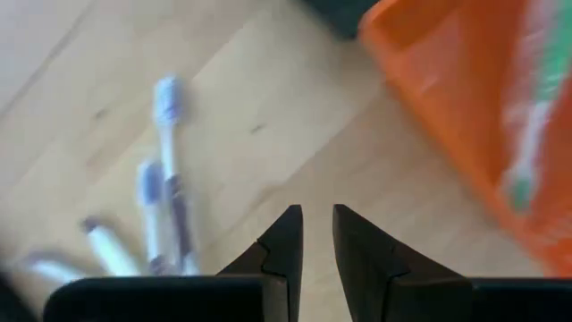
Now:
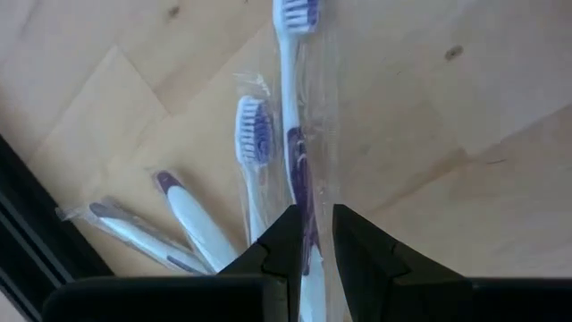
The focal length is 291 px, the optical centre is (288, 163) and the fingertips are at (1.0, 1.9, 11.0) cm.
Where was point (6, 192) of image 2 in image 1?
out of view
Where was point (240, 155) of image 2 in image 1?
[141, 201]
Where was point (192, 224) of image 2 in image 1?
[111, 253]
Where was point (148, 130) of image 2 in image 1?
[79, 191]
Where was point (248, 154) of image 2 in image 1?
[144, 198]
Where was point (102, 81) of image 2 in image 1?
[47, 161]
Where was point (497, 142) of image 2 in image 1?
[291, 174]
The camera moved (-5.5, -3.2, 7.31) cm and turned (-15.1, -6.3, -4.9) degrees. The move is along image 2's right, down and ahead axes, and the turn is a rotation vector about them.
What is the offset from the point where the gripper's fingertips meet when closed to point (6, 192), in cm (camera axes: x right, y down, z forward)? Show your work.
In image 1: out of view, so can't triangulate
Depth by eye ≈ 17.0 cm
Right of the camera ≈ -16.7 cm
Down from the camera ≈ 1.7 cm
Offset = (right, down, depth) - fingertips = (-16.7, 1.7, 17.0) - (1.0, 1.9, 11.0) = (-17.7, -0.2, 6.0) cm
Between the fingers? no
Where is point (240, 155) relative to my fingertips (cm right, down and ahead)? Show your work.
In image 1: (141, 201)
Lens distortion: small
Without the rotation = (141, 201) rotated by (15.1, 6.3, 4.9) degrees = (179, 113)
Shift in x = 179 - 240 = -61 px
Pixels from centre = 179 - 288 = -109 px
Depth = (focal length * move right - pixels from centre * move ahead) / shift = (291 * (-5.5) - (-109) * 7.31) / (-61) = (-1600.5 - (-796.79)) / (-61) = -803.71 / (-61) = 13.2 cm
Right of the camera = (x - centre x) * depth / focal length = (240 - 288) * 13.2 / 291 = -2.2 cm
Down from the camera = (y - centre y) * depth / focal length = (155 - 163) * 13.2 / 291 = -0.4 cm
Offset = (right, down, depth) - fingertips = (-2.2, -0.4, 13.2) - (1.0, 1.9, 11.0) = (-3.2, -2.3, 2.2) cm
Between the fingers? no
